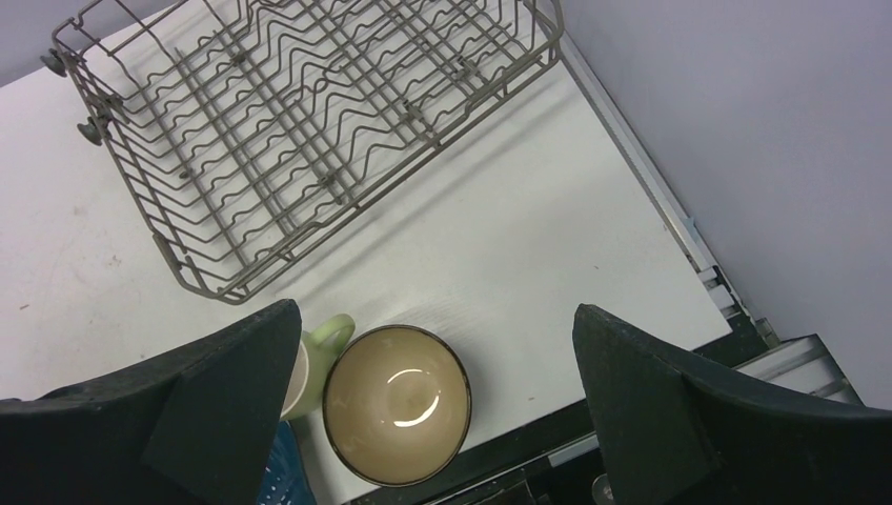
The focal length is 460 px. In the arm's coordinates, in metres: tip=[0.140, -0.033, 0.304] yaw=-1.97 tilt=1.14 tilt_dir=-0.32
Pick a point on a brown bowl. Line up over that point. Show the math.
Brown bowl: at (398, 389)
Going straight down, the gripper lands at: (489, 351)
Offset right in the image ≈ -0.087 m
Offset up in the image ≈ -0.036 m
Image right, in the arm's axes = (cos(yaw), sin(yaw)) = (cos(-1.97), sin(-1.97)) = (-0.389, -0.921)
Image up, in the arm's axes = (-sin(yaw), cos(yaw)) = (0.921, -0.389)
Move = offset right · image right + offset up · image up = -0.087 · (-0.389, -0.921) + (-0.036) · (0.921, -0.389) = (0.001, 0.094) m
Target = tip + move = (0.140, -0.033) + (0.001, 0.094) = (0.141, 0.061) m
Distance to move = √(0.001² + 0.094²) = 0.094 m
Lined up before moving (within 0.02 m)? 0.094 ≥ 0.02, so no
